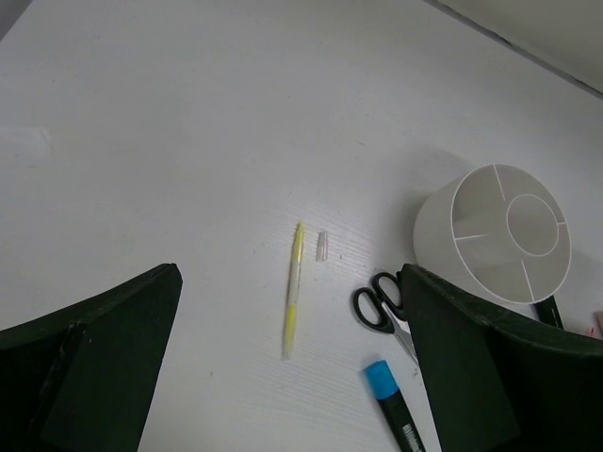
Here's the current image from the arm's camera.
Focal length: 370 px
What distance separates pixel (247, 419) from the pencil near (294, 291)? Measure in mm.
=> 132
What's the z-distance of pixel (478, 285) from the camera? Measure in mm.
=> 352
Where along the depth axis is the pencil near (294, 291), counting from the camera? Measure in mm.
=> 393
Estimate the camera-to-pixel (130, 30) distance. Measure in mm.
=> 417
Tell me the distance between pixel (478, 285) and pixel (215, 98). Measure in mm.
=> 347
